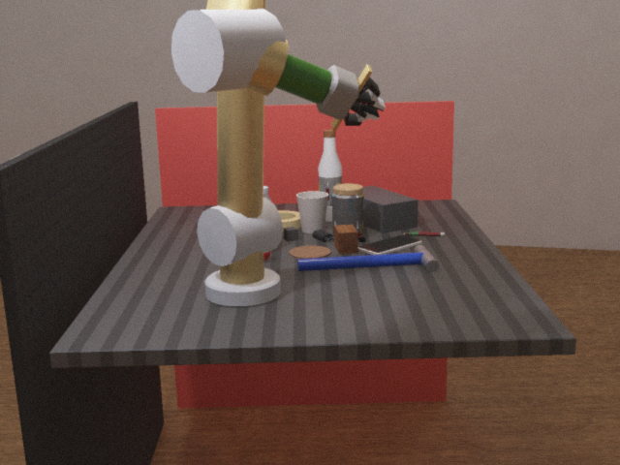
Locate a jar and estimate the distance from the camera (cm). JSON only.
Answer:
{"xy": [349, 206], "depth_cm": 177.2}

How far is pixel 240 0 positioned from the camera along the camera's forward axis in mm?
1084

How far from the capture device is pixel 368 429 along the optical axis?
7.594 feet

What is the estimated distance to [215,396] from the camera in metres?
2.460

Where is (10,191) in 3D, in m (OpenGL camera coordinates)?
(-0.461, 0.063, -1.179)

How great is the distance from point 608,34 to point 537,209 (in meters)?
0.935

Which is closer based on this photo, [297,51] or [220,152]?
[220,152]

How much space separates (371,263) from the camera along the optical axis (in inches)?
62.65

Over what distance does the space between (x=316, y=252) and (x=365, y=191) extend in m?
0.346

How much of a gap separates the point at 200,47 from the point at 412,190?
1.358m

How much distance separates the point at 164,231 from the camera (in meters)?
1.924

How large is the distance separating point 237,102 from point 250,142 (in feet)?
0.245

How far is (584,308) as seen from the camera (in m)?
3.224

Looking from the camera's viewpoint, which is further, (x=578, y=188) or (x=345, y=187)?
(x=578, y=188)

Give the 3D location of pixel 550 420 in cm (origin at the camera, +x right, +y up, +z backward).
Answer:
(73.4, -57.5, -234.0)

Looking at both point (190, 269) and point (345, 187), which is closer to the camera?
point (190, 269)

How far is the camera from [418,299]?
1.415 metres

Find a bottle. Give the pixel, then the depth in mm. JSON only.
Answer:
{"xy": [329, 170], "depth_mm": 1942}

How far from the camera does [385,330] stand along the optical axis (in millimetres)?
1279
